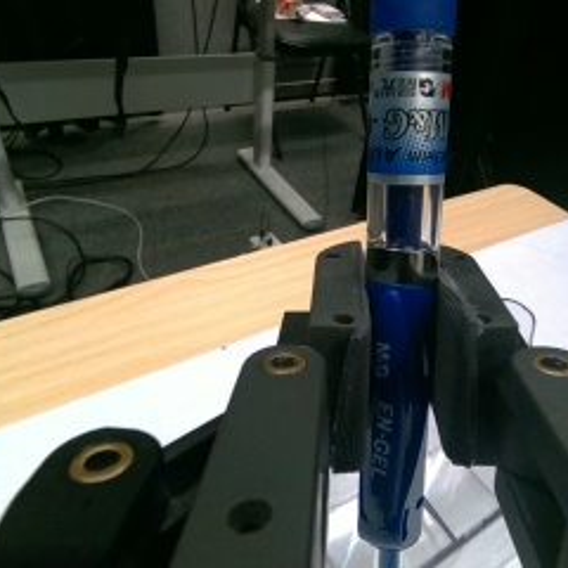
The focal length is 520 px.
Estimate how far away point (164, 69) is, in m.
1.356
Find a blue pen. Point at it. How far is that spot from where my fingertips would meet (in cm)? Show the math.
Where the fingertips would meet: pixel (403, 293), depth ≈ 11.2 cm
Blue pen: pixel (408, 202), depth ≈ 9.5 cm
Forward = object depth − fingertip depth = 9.5 − 11.2 = -1.7 cm
Right of the fingertips ≈ 0.0 cm
Down from the fingertips ≈ -1.7 cm
Distance = √(forward² + right² + down²) = √((-1.7)² + 0.0² + (-1.7)²) = 2.4 cm
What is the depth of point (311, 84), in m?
2.210
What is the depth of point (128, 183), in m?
1.606
